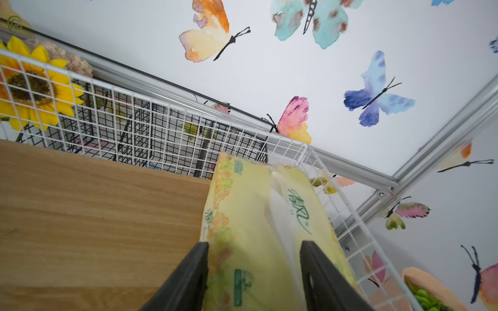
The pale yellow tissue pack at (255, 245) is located 0.6 cm from the end effector's fingertips.
